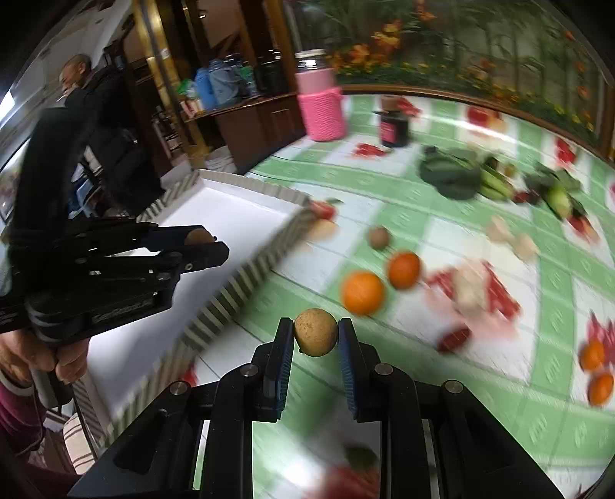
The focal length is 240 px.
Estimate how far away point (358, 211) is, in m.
0.259
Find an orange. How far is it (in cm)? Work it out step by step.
Position in the image: (361, 288)
Opposite edges: (363, 270), (363, 314)
Apparent size = 314 - 270 = 44 px
Actual size: about 3.2 cm
Distance = focal length * actual size / apparent size = 240 * 3.2 / 44 = 17.5 cm
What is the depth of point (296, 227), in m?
0.228
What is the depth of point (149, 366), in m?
0.170
